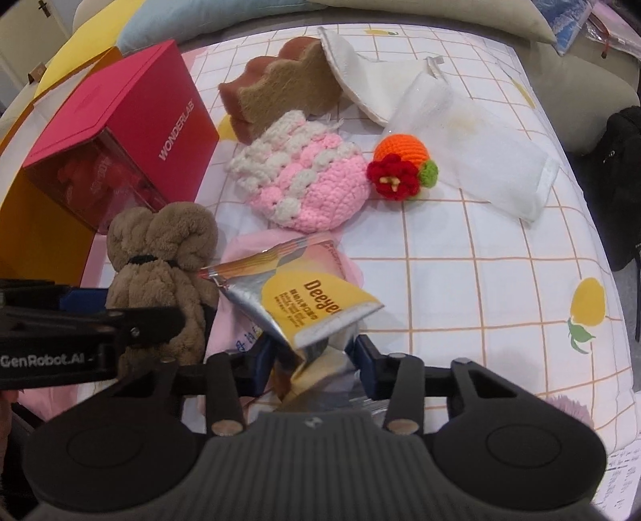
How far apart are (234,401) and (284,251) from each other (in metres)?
0.101

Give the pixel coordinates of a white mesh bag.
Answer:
(473, 148)

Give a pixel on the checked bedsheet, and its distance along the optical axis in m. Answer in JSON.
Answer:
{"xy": [481, 281], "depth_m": 0.182}

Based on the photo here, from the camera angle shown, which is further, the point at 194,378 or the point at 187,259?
the point at 187,259

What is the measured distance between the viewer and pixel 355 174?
0.192 meters

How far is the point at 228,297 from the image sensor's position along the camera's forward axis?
0.464 feet

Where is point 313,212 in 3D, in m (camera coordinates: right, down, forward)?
(-0.003, -0.037, 0.192)

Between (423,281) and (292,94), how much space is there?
0.177 meters

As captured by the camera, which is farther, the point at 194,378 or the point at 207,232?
the point at 207,232

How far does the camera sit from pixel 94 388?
18.5 centimetres

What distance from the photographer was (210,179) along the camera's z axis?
24.5 cm

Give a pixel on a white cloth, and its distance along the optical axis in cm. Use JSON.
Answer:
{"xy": [361, 80], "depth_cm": 22.8}

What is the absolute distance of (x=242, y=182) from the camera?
0.198 meters

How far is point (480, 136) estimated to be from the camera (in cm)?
21.8

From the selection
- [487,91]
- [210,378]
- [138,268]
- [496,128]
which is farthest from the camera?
[487,91]

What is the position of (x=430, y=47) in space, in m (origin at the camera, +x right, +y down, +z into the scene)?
(0.153, -0.299, 0.299)

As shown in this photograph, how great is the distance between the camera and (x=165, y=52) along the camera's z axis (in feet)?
0.513

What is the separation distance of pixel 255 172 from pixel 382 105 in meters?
0.142

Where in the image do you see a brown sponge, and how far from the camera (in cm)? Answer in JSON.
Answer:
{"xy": [277, 96], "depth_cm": 20.4}

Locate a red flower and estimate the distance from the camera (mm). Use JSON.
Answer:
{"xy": [401, 168], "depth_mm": 179}

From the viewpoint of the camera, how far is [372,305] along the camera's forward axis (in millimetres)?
125

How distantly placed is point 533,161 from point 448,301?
0.474 ft
